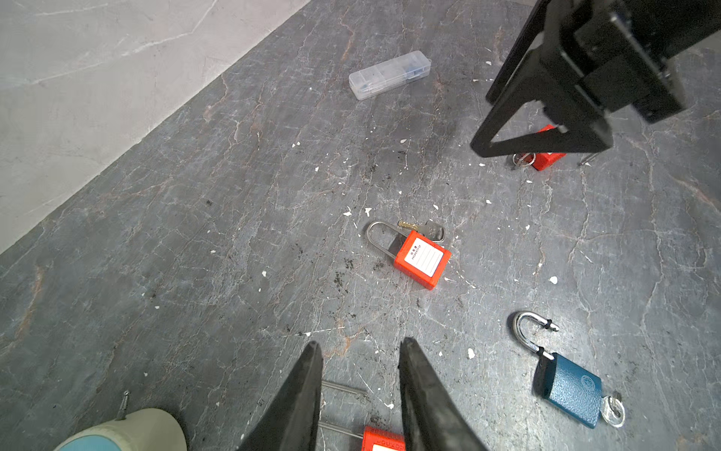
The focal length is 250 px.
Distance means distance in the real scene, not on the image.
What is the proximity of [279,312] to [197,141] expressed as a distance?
27.1cm

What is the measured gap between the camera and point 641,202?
0.935 ft

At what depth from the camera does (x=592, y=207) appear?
28.6 centimetres

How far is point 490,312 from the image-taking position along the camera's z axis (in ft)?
0.803

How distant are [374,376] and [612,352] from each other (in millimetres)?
213

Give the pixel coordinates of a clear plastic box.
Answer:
[390, 74]

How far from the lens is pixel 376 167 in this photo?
330mm

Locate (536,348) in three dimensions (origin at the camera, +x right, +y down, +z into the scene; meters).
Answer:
(0.156, 0.111, 0.223)

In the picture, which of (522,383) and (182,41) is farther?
(182,41)

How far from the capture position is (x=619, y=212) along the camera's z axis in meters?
0.281

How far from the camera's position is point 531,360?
22.6cm

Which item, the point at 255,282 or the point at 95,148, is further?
the point at 95,148

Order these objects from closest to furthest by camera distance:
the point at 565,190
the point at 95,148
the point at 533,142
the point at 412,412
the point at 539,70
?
the point at 412,412 → the point at 539,70 → the point at 533,142 → the point at 565,190 → the point at 95,148

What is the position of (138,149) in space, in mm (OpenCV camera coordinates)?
(-323, -88, 368)

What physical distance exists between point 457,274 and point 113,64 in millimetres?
499

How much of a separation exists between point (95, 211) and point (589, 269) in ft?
1.901

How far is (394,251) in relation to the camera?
0.278 m

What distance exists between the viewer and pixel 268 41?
1.542 feet

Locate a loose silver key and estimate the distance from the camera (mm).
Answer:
(426,229), 286 mm

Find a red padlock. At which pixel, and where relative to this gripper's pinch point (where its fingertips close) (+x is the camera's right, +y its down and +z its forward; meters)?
(423, 259), offset (0.063, -0.009, 0.157)
